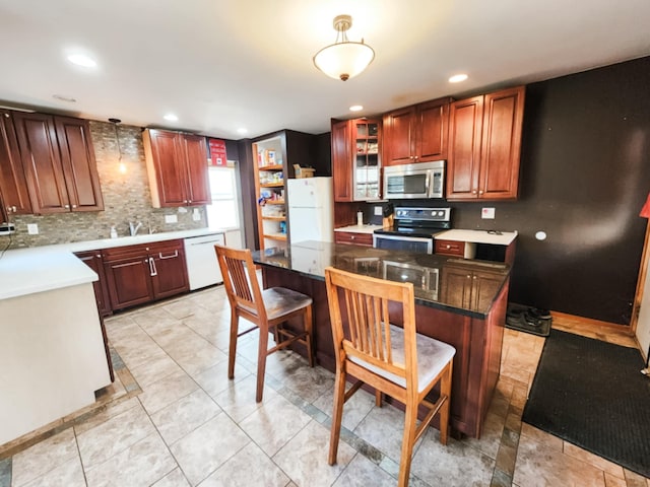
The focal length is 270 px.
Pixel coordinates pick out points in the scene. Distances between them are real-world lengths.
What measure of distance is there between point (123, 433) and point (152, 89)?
2752 millimetres

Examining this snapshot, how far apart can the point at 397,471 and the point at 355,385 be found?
17.0 inches

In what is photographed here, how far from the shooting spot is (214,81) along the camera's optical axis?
2.44 metres

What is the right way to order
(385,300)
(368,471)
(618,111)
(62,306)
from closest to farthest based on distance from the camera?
(385,300) < (368,471) < (62,306) < (618,111)

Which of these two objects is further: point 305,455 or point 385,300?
point 305,455

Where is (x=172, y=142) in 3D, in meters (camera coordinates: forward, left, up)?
(3.83, 2.13, 1.41)

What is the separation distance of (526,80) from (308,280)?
111 inches

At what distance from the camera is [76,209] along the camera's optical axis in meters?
3.22

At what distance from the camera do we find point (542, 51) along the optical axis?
2.08m

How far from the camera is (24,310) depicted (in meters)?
1.62

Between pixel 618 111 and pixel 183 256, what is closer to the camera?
pixel 618 111

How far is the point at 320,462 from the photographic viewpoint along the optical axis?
1.40 metres

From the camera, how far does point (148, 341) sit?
8.79 ft

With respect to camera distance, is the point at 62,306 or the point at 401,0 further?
the point at 62,306

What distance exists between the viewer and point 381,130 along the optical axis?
3.58m

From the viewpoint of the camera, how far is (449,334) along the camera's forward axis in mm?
1448

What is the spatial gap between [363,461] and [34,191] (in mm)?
4010

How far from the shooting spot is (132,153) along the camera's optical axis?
12.3ft

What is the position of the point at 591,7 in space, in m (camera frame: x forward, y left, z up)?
(1.58, -1.53, 1.36)

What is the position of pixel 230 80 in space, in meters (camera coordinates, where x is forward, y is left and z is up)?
(2.44, 0.84, 1.45)

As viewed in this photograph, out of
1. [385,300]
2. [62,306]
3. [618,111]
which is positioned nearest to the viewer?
[385,300]

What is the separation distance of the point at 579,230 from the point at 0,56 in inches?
194

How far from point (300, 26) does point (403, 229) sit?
8.06ft
